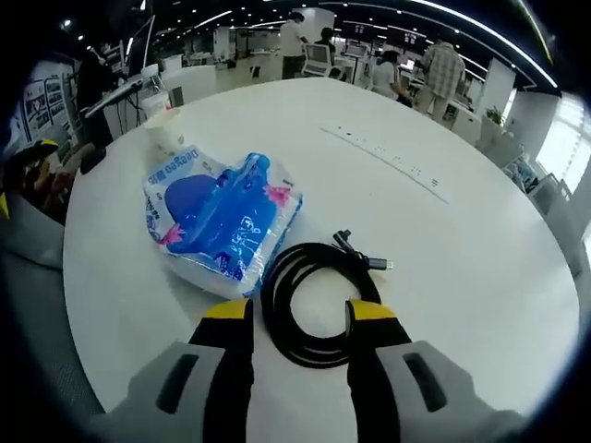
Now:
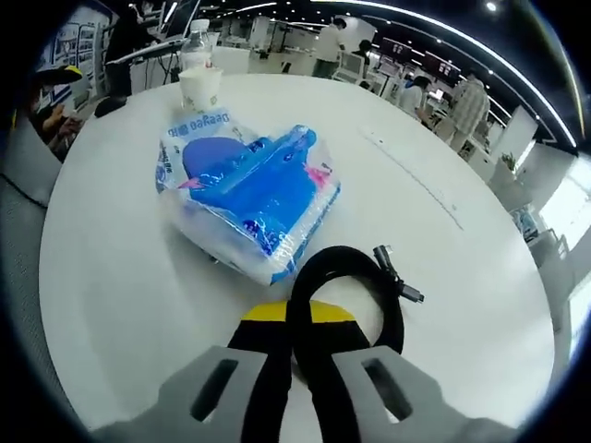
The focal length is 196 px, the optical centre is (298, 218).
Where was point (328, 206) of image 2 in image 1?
[292, 218]
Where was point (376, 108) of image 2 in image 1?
[344, 99]
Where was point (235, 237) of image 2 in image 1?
[209, 273]
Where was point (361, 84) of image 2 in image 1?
[331, 72]
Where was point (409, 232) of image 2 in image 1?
[382, 222]
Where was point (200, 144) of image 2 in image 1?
[178, 186]
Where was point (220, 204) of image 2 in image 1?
[193, 249]
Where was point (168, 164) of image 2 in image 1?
[155, 212]
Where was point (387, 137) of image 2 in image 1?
[356, 127]
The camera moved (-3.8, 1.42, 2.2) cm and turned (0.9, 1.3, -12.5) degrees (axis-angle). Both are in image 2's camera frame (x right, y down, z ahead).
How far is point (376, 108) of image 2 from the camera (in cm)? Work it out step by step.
In image 1: (344, 99)
Lens distortion: too large to triangulate
Depth ≈ 57.4 cm
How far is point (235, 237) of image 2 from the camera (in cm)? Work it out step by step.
In image 1: (209, 273)
Lens distortion: too large to triangulate
Depth ≈ 10.2 cm
